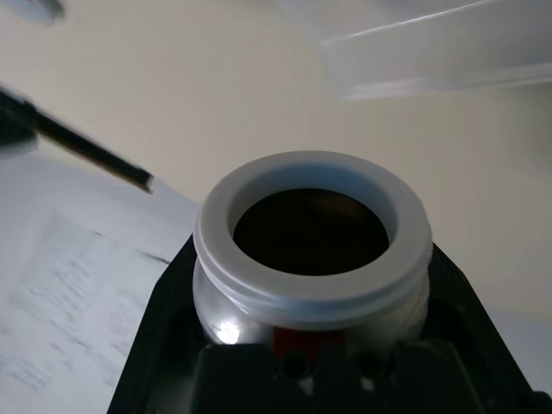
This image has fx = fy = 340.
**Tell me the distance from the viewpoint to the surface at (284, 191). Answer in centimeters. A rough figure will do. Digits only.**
10

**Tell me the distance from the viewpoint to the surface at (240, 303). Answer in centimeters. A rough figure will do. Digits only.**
7

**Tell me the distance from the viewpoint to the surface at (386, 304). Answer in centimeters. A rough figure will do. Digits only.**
7

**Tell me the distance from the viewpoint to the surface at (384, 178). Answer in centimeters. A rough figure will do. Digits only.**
9

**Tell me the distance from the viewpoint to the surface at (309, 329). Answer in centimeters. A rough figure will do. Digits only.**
7

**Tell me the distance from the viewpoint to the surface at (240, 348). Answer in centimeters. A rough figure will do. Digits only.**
6

